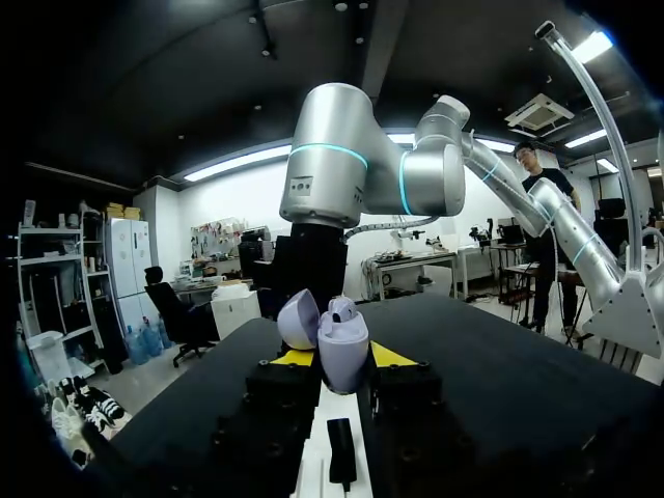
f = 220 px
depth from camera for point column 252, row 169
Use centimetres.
308.2 cm
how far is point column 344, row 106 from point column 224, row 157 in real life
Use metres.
3.376 m
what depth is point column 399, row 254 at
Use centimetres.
249.5 cm
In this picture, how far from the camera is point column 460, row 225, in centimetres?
312.1 cm
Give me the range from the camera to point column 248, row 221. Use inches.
121.1 in
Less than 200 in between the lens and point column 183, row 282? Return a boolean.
true
